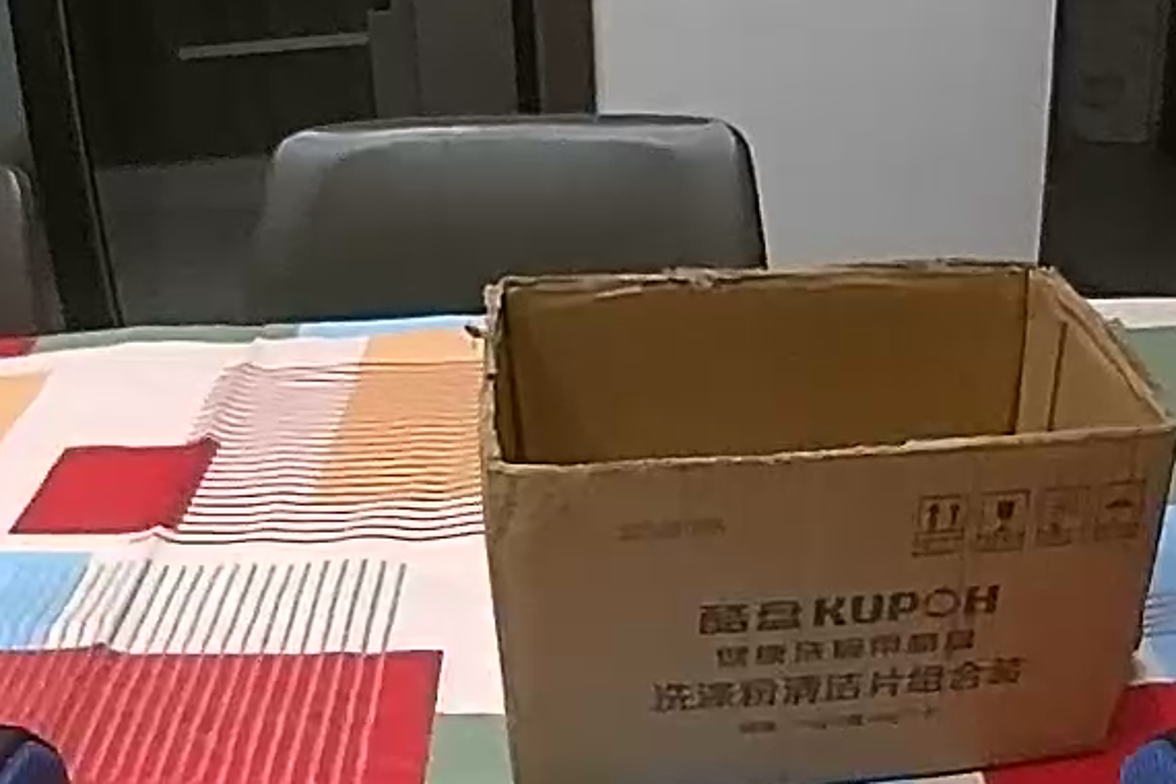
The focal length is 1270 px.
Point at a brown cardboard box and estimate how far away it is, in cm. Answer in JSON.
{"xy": [832, 523], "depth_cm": 39.6}
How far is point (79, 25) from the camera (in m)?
3.42
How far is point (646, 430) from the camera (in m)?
0.54
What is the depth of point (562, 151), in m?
0.91
